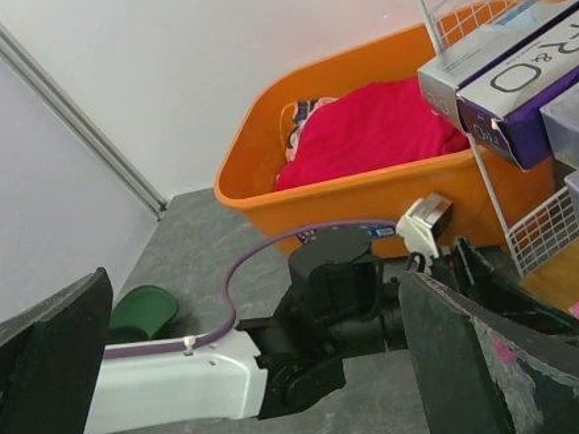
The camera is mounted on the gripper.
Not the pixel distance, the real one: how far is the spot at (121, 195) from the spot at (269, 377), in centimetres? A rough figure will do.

It comes to 75 centimetres.

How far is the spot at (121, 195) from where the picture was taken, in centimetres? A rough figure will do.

Looks like 105 centimetres.

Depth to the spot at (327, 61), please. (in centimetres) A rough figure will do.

72 centimetres, roughly.

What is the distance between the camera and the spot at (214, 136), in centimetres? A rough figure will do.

Maybe 92 centimetres.

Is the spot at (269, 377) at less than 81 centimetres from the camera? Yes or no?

yes

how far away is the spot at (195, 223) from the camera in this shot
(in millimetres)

Roughly 950 millimetres.

